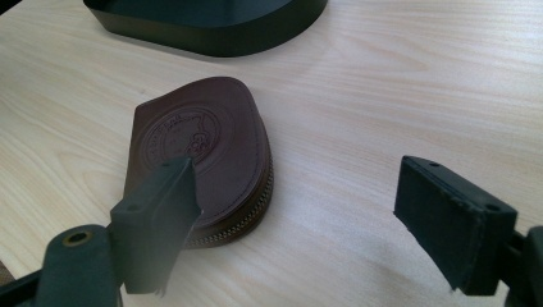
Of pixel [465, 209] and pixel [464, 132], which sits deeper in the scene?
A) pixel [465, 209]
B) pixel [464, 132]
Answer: B)
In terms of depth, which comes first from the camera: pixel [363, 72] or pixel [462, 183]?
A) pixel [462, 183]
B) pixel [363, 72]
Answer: A)
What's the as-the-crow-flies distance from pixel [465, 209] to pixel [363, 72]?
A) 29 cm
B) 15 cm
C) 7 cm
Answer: B)
